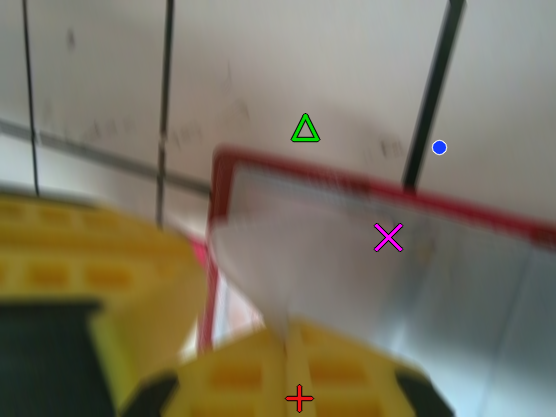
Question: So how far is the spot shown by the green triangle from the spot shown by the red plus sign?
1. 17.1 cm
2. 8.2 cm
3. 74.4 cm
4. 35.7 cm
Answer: 2

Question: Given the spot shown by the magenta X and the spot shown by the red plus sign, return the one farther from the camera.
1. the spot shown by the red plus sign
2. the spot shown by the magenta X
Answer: 2

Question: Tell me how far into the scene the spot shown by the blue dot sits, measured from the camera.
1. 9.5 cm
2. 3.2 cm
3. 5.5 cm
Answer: 1

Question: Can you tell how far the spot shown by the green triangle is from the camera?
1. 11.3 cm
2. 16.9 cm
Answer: 1

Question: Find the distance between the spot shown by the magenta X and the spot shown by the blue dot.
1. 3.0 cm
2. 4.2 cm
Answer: 1

